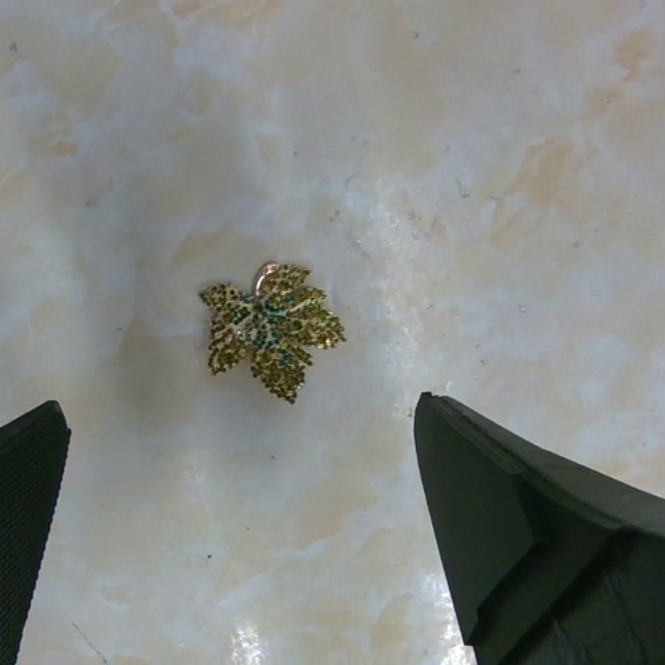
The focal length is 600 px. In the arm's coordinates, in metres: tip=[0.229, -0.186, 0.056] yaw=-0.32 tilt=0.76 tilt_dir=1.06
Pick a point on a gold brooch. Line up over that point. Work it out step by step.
Gold brooch: pixel (273, 319)
Where the gripper would land: (224, 376)
Error right in the picture: about 0.015 m
Error up in the picture: about 0.018 m
Picture right, in the arm's axes = (cos(yaw), sin(yaw)) = (cos(-0.32), sin(-0.32)) = (0.949, -0.315)
Picture up, in the arm's axes = (-sin(yaw), cos(yaw)) = (0.315, 0.949)
Move = error right * picture right + error up * picture up = 0.015 * (0.949, -0.315) + 0.018 * (0.315, 0.949) = (0.020, 0.012) m
Goal = tip + move = (0.229, -0.186) + (0.020, 0.012) = (0.249, -0.174) m
Distance to move = sqrt(0.020^2 + 0.012^2) = 0.023 m
Lined up before the move (within 0.02 m)? 0.023 >= 0.02, so no
